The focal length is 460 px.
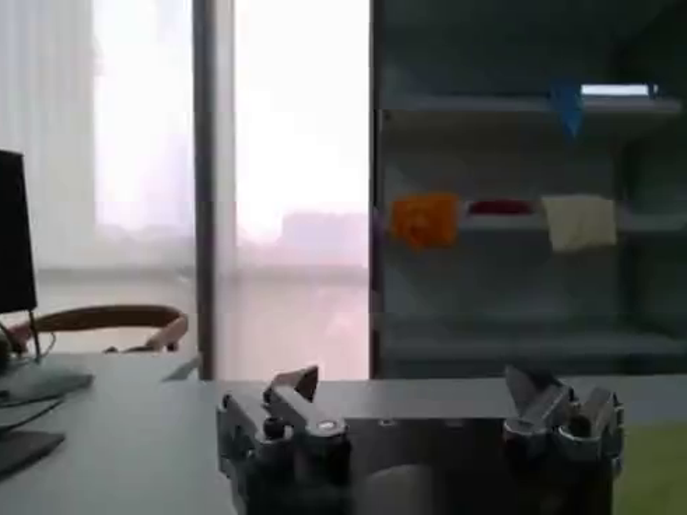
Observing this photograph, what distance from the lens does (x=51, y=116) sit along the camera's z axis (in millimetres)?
1975

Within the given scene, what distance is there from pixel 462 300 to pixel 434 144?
569mm

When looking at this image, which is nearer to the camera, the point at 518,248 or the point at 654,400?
the point at 654,400

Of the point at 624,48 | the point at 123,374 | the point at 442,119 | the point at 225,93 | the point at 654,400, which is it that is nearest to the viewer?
the point at 654,400

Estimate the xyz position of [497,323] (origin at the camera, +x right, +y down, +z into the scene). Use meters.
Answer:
(0.519, 0.224, 1.513)

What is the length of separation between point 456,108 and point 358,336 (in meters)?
0.967

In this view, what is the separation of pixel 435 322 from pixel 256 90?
45.66 inches

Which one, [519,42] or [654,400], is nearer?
[654,400]

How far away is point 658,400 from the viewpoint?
609 millimetres

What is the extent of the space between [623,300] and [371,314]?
2.999 feet

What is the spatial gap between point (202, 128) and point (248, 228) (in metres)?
0.441

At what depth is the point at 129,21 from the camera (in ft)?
6.373

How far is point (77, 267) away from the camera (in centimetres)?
199.0

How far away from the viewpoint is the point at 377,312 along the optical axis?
1.626m

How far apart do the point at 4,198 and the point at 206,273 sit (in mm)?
994

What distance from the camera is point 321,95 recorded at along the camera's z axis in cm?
185.6

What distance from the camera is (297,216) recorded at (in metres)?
1.880

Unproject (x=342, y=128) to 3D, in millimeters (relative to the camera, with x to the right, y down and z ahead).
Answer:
(-2, -513, 1847)

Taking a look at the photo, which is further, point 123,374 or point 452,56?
point 452,56

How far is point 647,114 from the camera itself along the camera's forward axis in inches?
50.54

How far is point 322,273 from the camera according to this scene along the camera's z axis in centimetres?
187.2

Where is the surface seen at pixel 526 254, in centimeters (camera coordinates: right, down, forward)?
(66.0, -1.3, 161.0)

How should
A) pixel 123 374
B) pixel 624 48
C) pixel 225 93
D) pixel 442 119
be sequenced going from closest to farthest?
1. pixel 123 374
2. pixel 442 119
3. pixel 624 48
4. pixel 225 93
